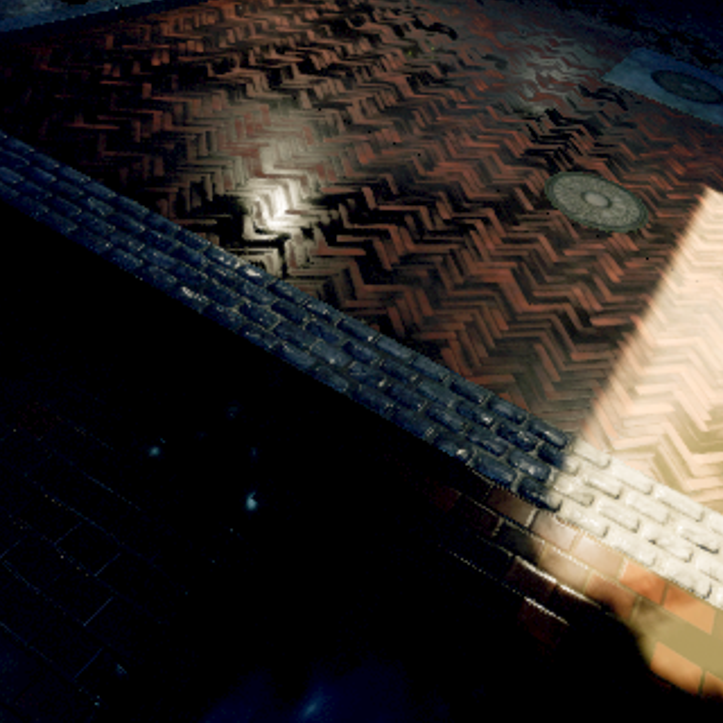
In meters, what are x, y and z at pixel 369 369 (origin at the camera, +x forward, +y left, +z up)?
(4.65, -0.07, -0.02)

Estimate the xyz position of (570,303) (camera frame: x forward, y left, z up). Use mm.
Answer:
(5413, -1626, 464)

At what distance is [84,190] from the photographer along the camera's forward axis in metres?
5.59

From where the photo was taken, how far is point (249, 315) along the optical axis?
16.0ft

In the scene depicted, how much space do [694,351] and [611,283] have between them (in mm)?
878

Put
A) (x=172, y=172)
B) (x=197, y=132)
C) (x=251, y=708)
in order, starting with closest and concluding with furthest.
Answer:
(x=251, y=708) < (x=172, y=172) < (x=197, y=132)

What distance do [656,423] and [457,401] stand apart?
53.0 inches

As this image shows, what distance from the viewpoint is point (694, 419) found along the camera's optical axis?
15.4ft

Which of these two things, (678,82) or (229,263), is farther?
(678,82)

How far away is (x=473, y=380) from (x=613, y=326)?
1369 millimetres

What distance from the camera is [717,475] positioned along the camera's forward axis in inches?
172

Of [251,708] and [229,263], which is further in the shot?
[229,263]

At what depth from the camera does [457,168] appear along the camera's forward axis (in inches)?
263

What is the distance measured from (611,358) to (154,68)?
5.28 m

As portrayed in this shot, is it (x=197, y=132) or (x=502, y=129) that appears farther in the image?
(x=502, y=129)

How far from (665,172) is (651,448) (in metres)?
4.10

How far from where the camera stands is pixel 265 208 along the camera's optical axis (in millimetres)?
5763

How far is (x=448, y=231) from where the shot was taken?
5893 millimetres

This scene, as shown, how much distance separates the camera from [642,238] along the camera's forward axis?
20.5 feet

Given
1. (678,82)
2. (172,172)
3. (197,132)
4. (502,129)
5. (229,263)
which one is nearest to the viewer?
(229,263)

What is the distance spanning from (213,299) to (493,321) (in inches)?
75.9

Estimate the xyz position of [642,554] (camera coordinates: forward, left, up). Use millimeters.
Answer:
(3912, -1540, -1028)

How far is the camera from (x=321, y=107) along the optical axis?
7.17m
